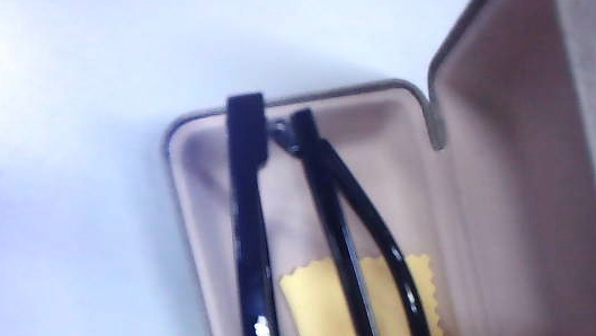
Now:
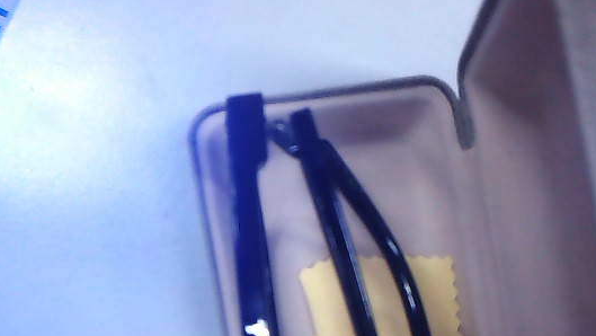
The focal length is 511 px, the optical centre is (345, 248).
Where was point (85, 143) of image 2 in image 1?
out of view
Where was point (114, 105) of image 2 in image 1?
out of view
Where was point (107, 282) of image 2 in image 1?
out of view
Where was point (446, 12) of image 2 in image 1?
out of view
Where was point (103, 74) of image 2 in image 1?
out of view
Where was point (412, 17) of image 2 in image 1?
out of view
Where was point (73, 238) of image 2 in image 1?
out of view
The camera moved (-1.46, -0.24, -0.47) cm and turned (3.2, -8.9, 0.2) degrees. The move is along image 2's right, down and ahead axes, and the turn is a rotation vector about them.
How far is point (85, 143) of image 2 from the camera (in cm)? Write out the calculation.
In image 1: out of view, so can't triangulate
Depth: about 13.3 cm
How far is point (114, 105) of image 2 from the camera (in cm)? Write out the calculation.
In image 1: out of view, so can't triangulate
Depth: about 13.5 cm
